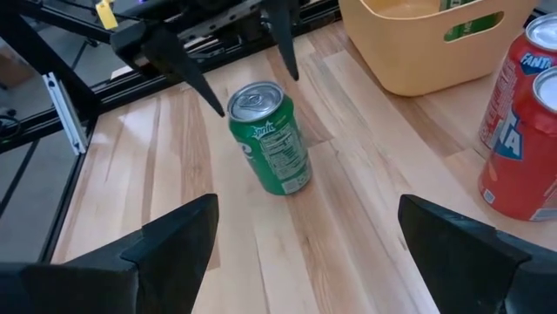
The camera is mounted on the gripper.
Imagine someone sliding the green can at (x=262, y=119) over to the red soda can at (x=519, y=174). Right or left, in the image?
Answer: right
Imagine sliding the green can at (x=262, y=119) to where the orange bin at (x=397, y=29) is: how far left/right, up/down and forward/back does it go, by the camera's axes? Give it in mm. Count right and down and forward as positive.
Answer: [+136, -99, +40]
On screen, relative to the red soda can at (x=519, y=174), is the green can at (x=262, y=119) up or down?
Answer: up
